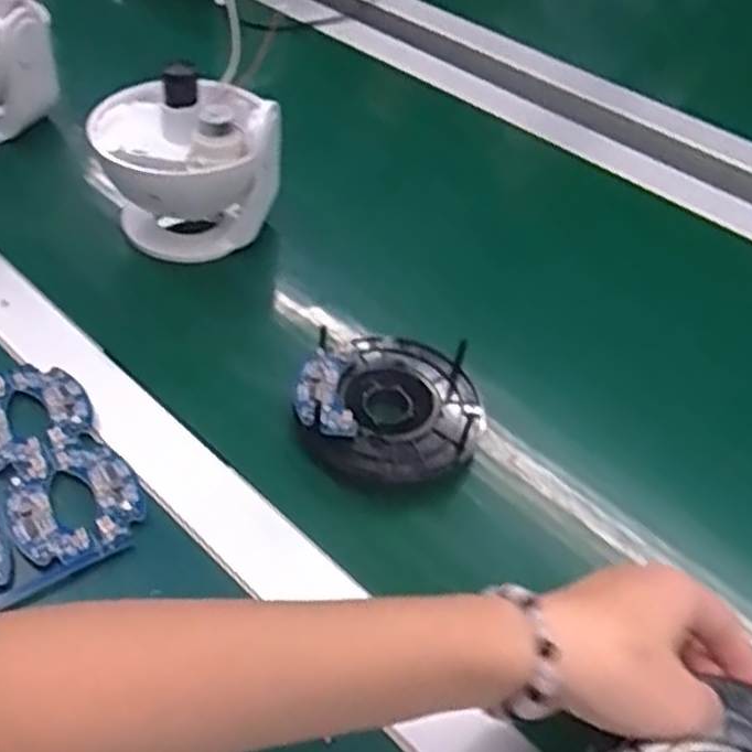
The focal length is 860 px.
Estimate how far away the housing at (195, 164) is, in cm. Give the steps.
Endpoints: (182, 64), (182, 263)
Real span ≈ 13.2 cm
Apparent span = 263 - 64 = 199 px
Depth = focal length · real span / apparent span = 860 · 13.2 / 199 = 57.0 cm
